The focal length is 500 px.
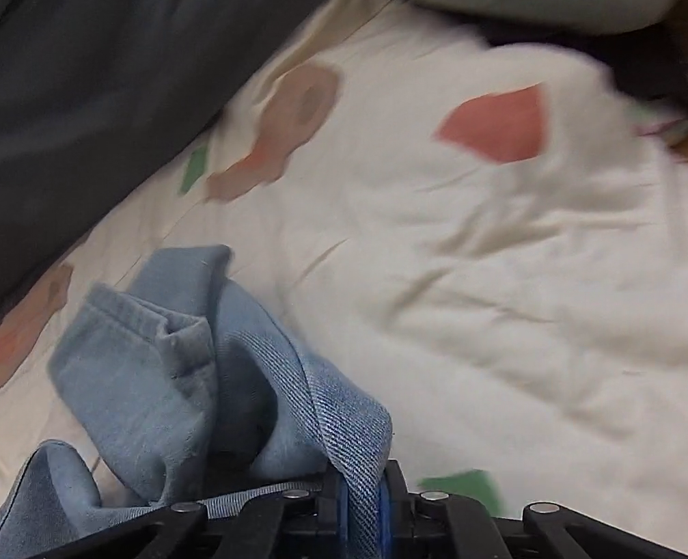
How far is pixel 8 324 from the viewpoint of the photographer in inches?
19.16

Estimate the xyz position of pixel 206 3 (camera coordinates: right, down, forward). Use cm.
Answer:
(-11.7, -24.0, 38.3)

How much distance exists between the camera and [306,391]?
0.139m

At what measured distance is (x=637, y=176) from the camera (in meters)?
0.285

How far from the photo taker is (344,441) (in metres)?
0.123

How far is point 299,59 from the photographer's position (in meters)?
0.420

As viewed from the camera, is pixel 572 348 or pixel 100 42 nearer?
pixel 572 348

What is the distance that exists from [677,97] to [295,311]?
1.060 feet

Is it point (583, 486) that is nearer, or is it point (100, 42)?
point (583, 486)

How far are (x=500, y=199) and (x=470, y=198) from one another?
1.8 centimetres

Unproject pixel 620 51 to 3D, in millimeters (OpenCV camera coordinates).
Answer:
(198, -176, 313)

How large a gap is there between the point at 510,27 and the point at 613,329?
0.766 ft

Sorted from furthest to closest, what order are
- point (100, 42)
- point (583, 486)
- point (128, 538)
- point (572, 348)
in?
point (100, 42), point (572, 348), point (583, 486), point (128, 538)

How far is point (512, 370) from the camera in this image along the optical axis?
258 mm

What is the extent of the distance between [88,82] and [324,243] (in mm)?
275

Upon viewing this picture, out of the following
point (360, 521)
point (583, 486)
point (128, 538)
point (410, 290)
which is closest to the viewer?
point (128, 538)

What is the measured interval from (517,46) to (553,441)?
0.270 metres

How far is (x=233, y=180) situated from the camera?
0.436 meters

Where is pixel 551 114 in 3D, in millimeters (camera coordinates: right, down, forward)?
(128, -108, 295)

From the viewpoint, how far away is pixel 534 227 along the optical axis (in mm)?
293

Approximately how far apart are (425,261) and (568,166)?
0.355ft

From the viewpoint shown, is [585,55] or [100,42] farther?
[100,42]

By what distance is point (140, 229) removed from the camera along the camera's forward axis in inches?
18.22
